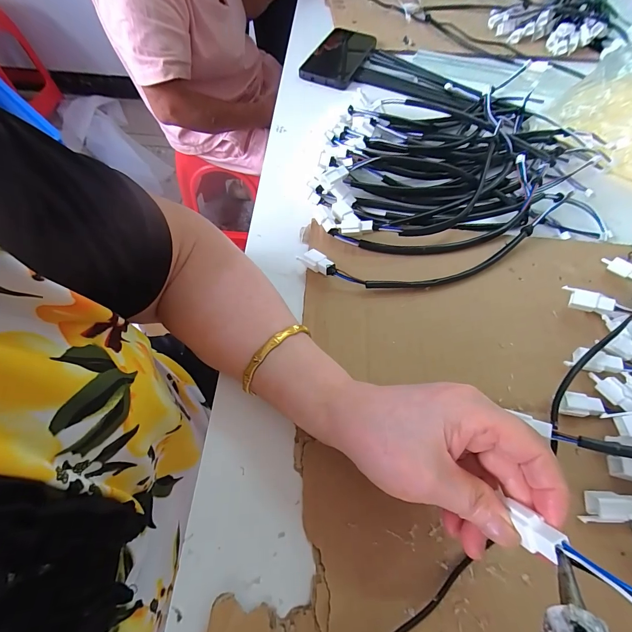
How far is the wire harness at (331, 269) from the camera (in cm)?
32.5
